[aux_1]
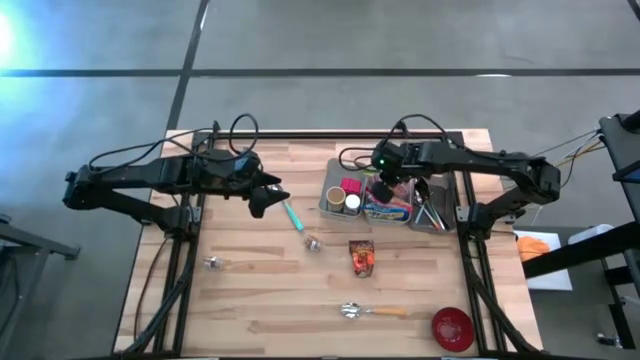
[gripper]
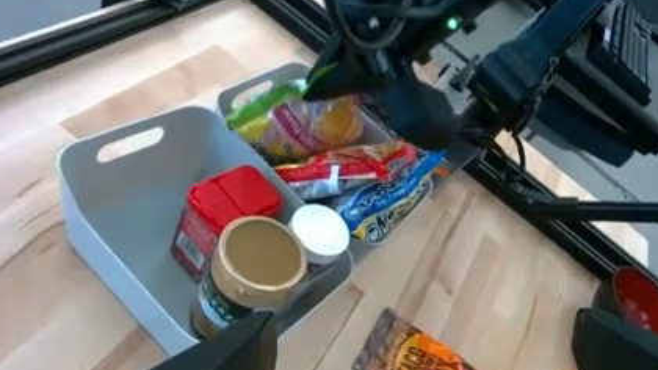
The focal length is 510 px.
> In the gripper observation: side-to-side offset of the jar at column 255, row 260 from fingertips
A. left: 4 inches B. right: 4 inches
A
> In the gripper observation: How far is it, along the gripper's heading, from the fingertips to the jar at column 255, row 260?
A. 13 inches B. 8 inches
B
